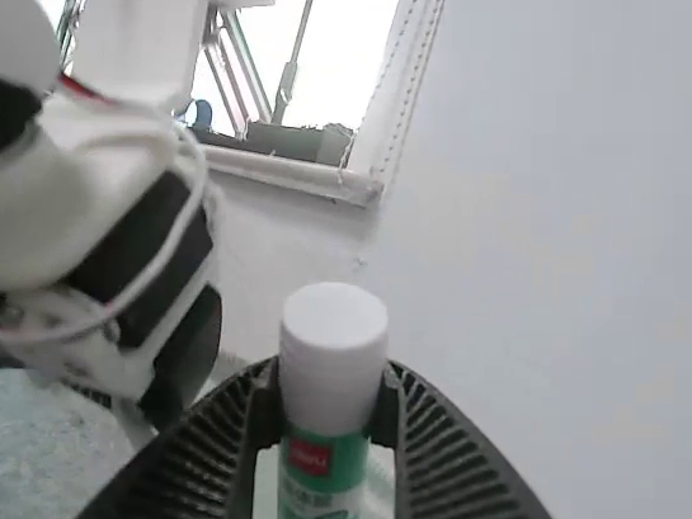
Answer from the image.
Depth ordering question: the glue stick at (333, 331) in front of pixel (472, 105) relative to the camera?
yes
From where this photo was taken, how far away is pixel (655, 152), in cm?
about 43.2 cm
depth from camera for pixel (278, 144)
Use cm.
about 76.2 cm
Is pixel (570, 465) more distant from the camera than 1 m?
no
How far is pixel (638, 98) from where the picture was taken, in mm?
about 448 mm
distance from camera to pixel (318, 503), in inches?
about 5.0 in
